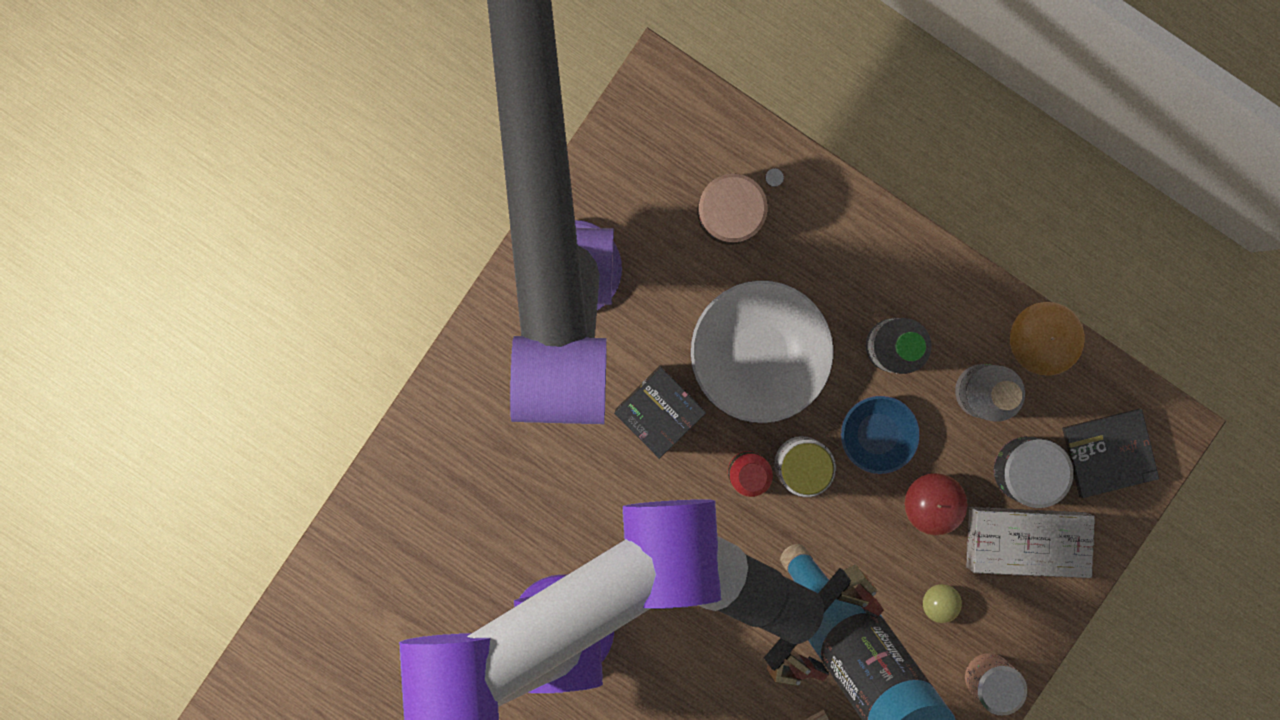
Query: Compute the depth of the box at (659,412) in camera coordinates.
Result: 3.13 m
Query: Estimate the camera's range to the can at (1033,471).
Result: 3.22 m
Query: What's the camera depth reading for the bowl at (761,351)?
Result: 3.32 m
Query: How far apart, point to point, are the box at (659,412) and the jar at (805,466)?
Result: 0.18 m
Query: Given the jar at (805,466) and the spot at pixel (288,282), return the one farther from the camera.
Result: the spot at pixel (288,282)
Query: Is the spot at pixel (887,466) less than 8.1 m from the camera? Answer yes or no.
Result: yes
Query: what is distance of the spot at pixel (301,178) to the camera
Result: 3.93 m
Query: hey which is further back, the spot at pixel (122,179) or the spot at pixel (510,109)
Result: the spot at pixel (122,179)
